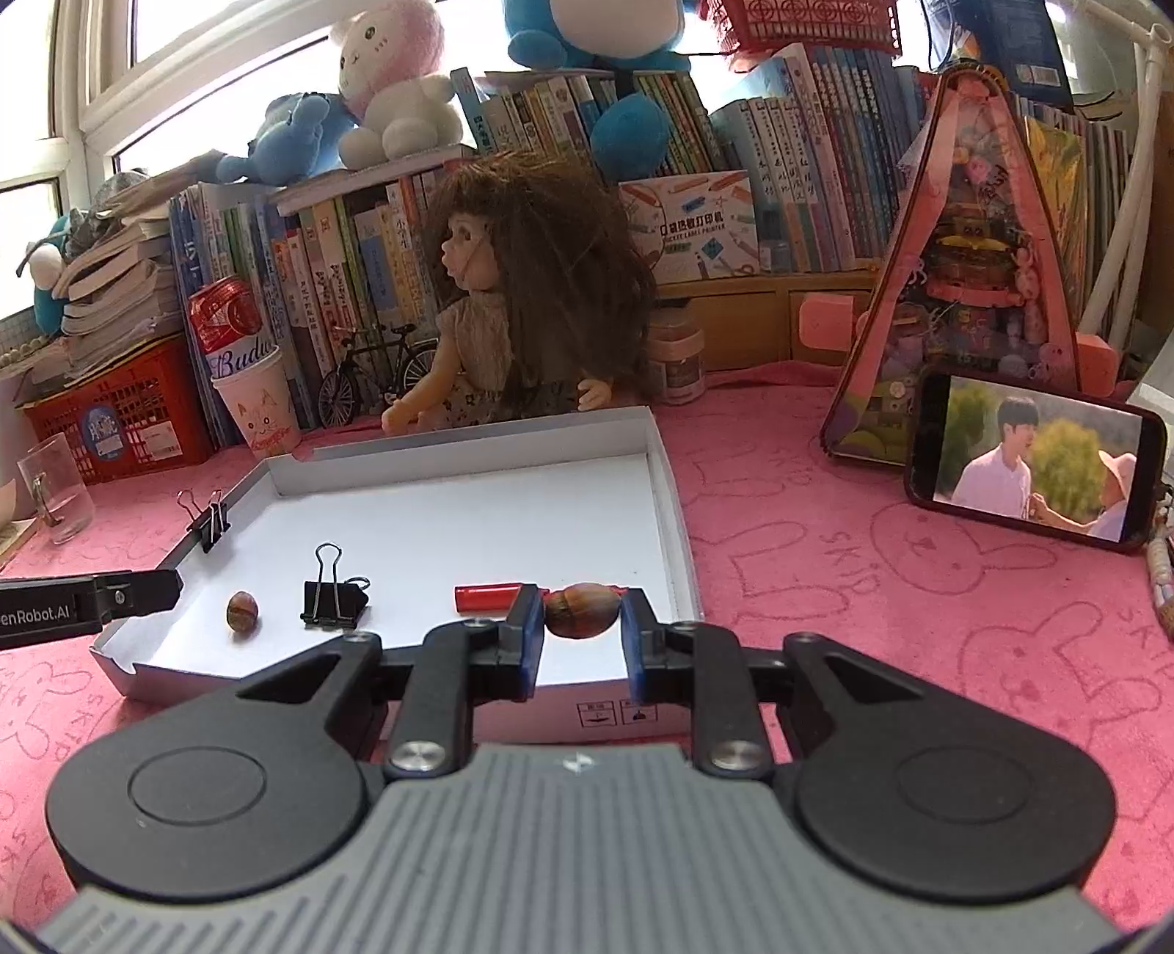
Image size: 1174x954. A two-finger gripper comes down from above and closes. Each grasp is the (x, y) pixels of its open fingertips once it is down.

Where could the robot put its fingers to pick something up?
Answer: [[219, 617], [279, 623]]

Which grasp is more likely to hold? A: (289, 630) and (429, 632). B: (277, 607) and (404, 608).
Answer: B

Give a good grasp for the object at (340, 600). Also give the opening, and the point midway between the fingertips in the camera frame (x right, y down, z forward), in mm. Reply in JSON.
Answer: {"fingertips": [[286, 610], [391, 607]], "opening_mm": 65, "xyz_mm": [-126, 73, 256]}

